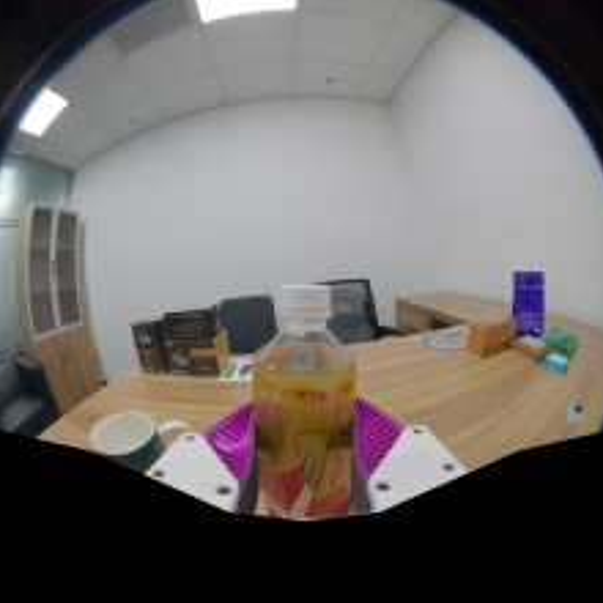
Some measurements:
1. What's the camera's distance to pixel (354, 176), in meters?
1.642 m, roughly.
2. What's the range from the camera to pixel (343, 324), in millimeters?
1321 mm or so.
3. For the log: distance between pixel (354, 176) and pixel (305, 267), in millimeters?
It's about 816 mm.
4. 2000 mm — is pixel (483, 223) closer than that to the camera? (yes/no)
Yes
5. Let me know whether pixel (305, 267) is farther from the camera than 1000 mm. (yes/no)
Yes
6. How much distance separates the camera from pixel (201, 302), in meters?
It's roughly 1.706 m from the lens.
